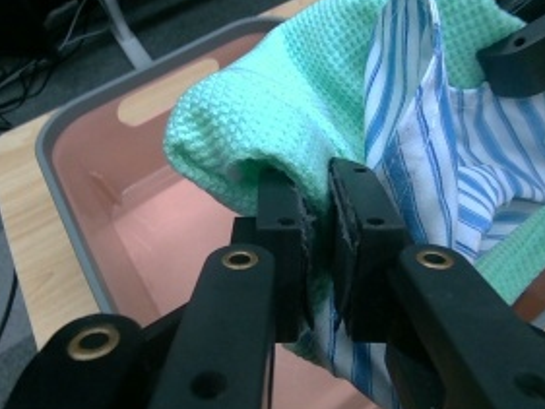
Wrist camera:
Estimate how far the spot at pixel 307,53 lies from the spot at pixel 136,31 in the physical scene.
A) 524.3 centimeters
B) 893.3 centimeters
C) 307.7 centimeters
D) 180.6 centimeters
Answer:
D)
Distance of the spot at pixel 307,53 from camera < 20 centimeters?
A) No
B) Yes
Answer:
B)
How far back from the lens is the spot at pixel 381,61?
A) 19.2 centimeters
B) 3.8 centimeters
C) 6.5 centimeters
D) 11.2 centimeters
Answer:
D)
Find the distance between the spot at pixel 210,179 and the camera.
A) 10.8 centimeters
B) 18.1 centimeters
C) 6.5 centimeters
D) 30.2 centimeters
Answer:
A)
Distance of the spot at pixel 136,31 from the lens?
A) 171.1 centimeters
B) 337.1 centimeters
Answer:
A)
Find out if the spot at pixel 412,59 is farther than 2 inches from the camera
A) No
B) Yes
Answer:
B)
